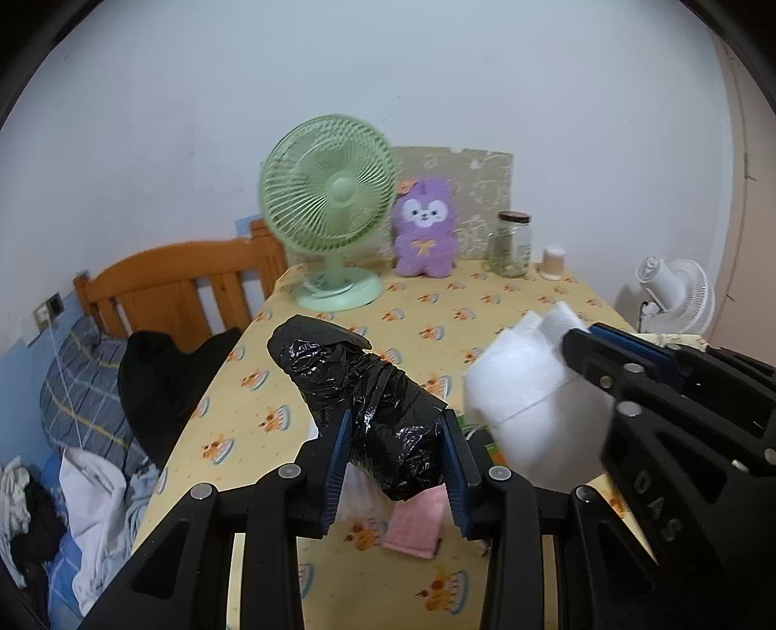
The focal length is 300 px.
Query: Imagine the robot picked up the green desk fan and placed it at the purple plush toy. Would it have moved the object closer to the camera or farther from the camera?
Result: farther
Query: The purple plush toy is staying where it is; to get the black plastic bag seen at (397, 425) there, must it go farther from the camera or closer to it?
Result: farther
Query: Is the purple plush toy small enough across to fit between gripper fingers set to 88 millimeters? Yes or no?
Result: no
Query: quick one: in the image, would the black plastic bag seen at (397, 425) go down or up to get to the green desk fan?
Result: up
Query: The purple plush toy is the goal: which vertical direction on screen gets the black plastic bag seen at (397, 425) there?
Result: up
